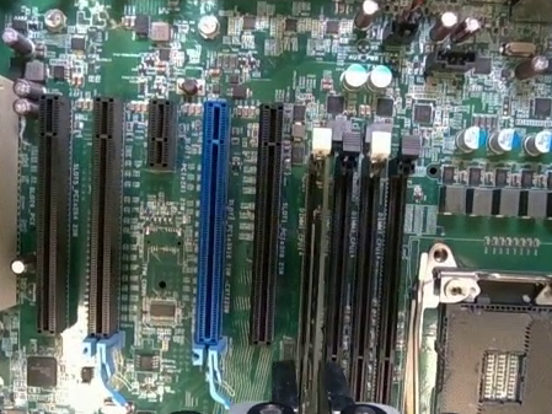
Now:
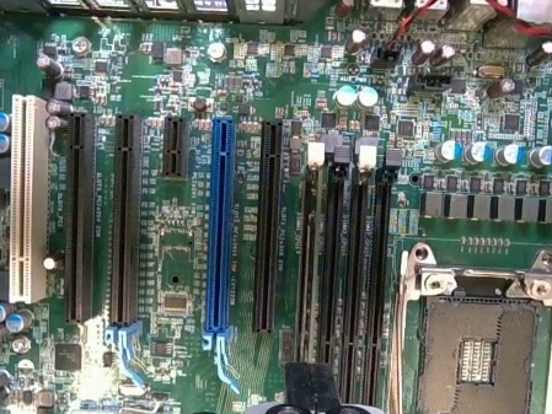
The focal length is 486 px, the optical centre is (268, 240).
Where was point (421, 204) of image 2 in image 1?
[439, 199]
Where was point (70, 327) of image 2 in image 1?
[44, 338]
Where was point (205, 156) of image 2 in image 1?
[196, 145]
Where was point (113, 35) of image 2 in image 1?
[91, 7]
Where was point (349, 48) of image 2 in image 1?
[359, 22]
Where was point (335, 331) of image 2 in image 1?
[342, 342]
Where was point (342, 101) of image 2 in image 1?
[351, 82]
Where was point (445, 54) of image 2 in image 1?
[469, 28]
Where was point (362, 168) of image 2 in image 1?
[373, 159]
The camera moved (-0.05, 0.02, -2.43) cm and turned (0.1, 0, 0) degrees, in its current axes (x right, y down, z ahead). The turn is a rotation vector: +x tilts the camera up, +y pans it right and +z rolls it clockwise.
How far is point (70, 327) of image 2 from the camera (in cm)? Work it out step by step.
In image 1: (44, 338)
Lens distortion: small
Without the rotation = (44, 338) rotated by (-0.1, 0, 0) degrees = (44, 339)
Parallax in x = 44 - 70 = -26 px
Pixels from centre = 44 - 268 = -224 px
Depth = (focal length * move right - pixels from centre * move ahead) / parallax = (486 * (-0.05) - (-224) * (-2.43)) / (-26) = (-24.3 - 544.32) / (-26) = -568.62 / (-26) = 21.9 cm
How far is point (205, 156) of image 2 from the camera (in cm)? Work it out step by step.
In image 1: (196, 145)
Lens distortion: small
Without the rotation = (196, 145) rotated by (-0.1, 0, 0) degrees = (196, 146)
Parallax in y = 146 - 156 = -10 px
Pixels from centre = 146 - 240 = -94 px
Depth = (focal length * move down - pixels from centre * move ahead) / parallax = (486 * 0.02 - (-94) * (-2.43)) / (-10) = (9.72 - 228.42) / (-10) = -218.7 / (-10) = 21.9 cm
